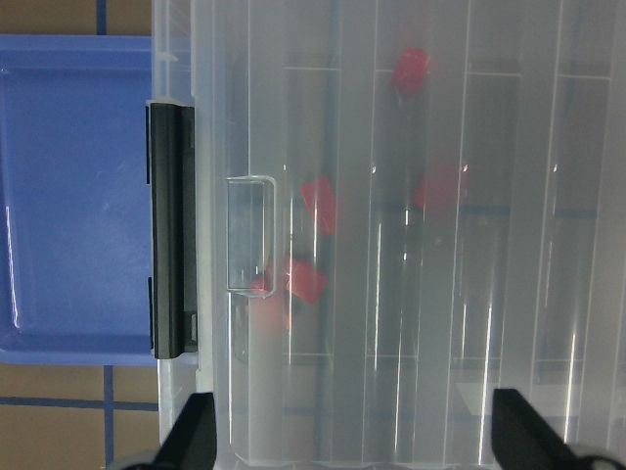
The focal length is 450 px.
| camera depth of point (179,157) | 0.301 m. |
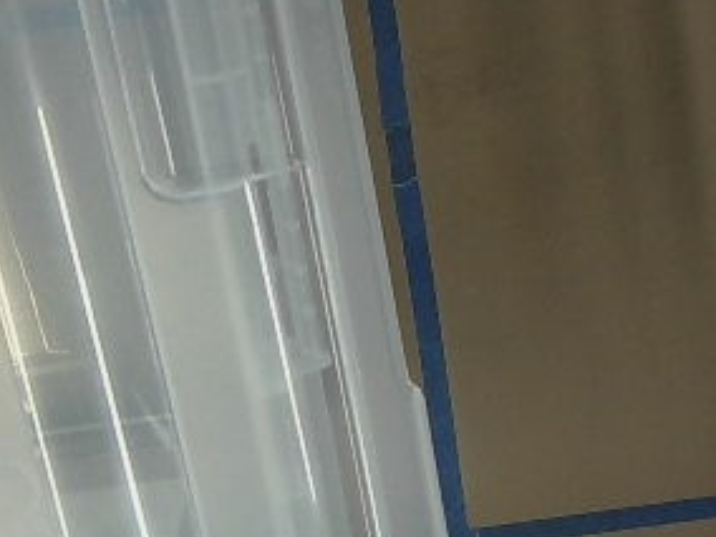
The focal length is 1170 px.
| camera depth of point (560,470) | 0.488 m. |
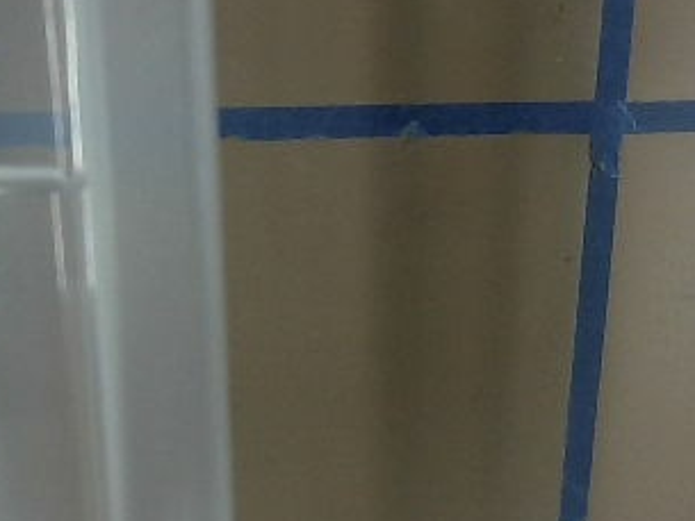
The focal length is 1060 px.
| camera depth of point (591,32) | 0.314 m. |
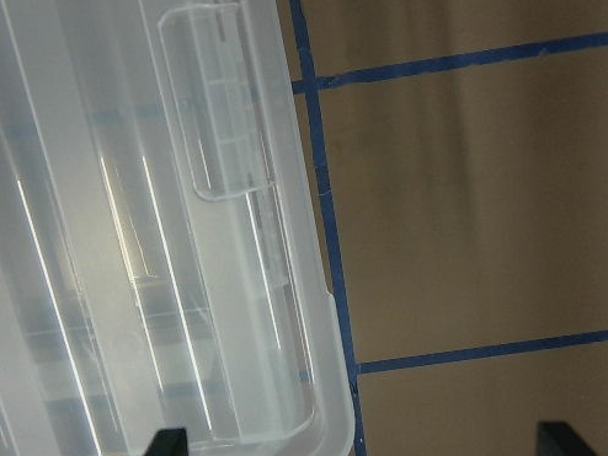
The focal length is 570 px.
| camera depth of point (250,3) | 0.264 m. |
